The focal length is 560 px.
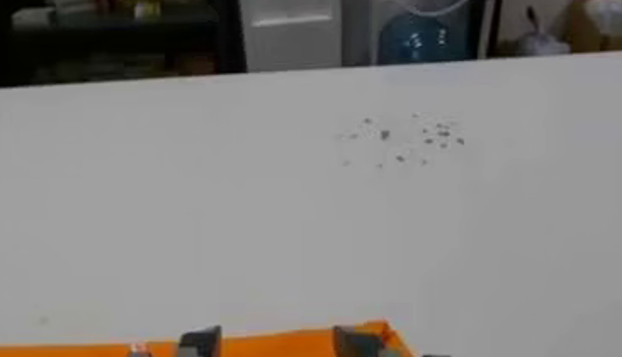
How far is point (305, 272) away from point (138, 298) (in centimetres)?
12.2

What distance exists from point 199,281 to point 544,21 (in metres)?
2.05

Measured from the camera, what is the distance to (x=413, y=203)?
0.47m

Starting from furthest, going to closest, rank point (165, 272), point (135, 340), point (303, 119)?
point (303, 119) → point (165, 272) → point (135, 340)

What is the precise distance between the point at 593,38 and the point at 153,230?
1.79m

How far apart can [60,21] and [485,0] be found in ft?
4.43

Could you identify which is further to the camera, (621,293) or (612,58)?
(612,58)

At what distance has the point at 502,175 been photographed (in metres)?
0.49

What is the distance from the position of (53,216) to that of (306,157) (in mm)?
234

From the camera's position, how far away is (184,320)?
1.216 feet

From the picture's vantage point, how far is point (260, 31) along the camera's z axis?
1.70 metres

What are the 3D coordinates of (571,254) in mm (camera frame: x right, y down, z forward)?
(184, 54, 413)

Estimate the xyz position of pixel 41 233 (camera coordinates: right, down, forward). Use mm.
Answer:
(-229, 47, 449)

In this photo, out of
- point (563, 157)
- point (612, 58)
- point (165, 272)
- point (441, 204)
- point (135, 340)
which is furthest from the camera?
point (612, 58)

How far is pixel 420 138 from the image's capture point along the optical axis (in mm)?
540

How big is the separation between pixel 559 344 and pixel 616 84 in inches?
13.98

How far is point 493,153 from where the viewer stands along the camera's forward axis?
516 millimetres

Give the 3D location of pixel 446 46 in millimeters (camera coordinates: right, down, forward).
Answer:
(403, -397, 1764)

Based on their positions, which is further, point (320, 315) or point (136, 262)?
point (136, 262)

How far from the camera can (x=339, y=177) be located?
0.50 metres

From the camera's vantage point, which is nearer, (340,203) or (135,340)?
(135,340)

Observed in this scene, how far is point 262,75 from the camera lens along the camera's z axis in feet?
2.17

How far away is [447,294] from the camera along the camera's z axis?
1.262 ft
